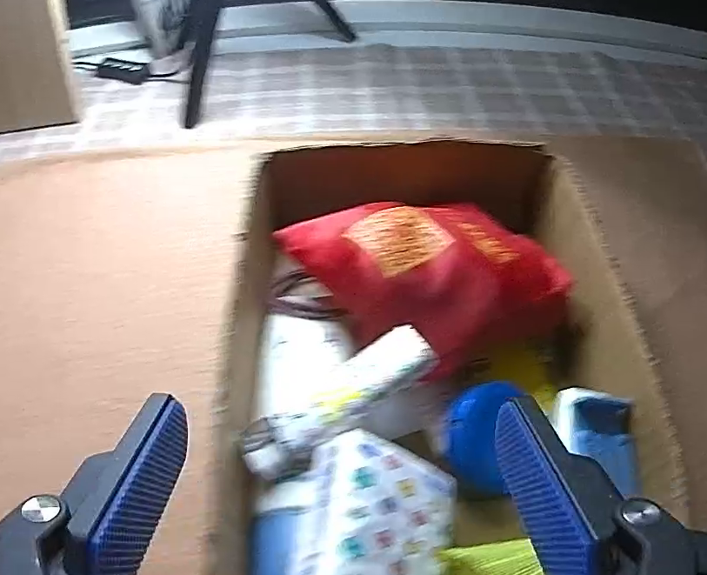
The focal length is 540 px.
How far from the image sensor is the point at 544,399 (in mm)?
251

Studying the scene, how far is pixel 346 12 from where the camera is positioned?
0.487 m

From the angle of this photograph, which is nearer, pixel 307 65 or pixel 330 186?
pixel 330 186

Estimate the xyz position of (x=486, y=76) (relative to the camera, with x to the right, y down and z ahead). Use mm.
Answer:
(120, -187, 443)

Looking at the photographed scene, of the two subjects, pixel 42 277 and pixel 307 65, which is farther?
pixel 307 65

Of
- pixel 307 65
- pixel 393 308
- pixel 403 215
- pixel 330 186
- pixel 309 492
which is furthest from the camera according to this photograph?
pixel 307 65

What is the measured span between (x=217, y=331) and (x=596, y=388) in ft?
0.648

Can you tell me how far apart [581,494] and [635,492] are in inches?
5.89

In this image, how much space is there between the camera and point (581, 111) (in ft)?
1.359

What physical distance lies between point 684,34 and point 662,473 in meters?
0.553

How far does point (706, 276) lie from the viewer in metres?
0.302

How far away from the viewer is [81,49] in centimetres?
48.4

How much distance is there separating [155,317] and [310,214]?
0.107 meters

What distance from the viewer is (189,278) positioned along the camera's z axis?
1.009 ft

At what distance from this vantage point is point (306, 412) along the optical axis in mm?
205

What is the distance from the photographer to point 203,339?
0.282 metres

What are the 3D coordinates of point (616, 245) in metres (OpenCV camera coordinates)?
(0.171, -0.025, 0.317)

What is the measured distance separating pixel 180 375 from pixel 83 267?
11.0 centimetres

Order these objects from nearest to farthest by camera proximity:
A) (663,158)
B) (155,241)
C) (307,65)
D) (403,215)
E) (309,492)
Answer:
(309,492)
(403,215)
(155,241)
(663,158)
(307,65)

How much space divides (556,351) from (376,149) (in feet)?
0.473

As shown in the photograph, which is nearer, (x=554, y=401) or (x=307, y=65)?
(x=554, y=401)

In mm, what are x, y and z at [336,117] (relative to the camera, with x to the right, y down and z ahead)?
(-13, -132, 405)

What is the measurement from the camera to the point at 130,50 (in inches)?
19.07
